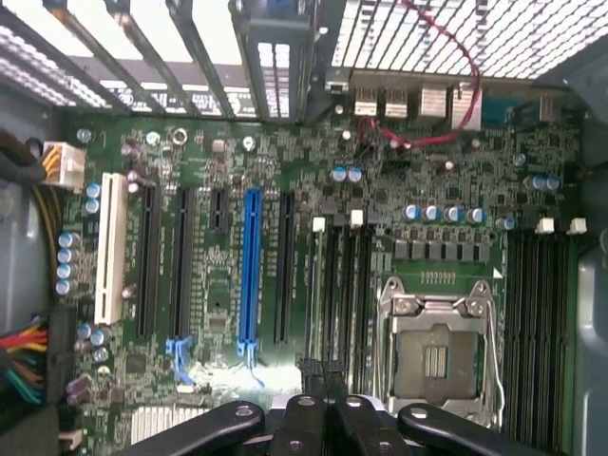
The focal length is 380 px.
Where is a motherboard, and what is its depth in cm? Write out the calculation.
Location: (237, 252)
Edges: (57, 285), (506, 283)
Apparent span = sqrt((506 - 57)^2 + (285 - 283)^2) = 449 px
True span: about 27.2 cm
Distance from the camera = focal length * true span / apparent span = 380 * 27.2 / 449 = 23.0 cm
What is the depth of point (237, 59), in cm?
15.2
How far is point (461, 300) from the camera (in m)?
0.23
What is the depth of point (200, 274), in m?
0.23
